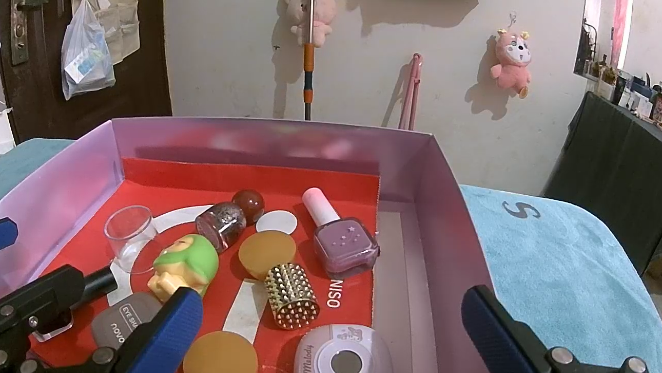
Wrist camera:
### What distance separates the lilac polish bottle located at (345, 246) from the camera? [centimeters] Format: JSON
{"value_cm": 19.8}

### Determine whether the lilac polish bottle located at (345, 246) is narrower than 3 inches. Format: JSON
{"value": true}

